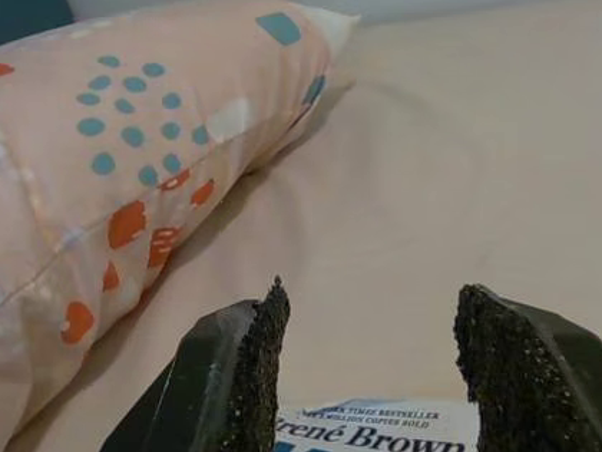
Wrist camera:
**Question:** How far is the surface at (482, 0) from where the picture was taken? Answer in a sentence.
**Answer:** That's 84 centimeters.

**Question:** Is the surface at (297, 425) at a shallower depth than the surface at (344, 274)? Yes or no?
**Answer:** Yes

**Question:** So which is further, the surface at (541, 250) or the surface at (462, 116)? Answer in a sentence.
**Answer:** The surface at (462, 116) is the farther one.

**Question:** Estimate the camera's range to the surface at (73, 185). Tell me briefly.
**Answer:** Estimated at 34 centimeters.

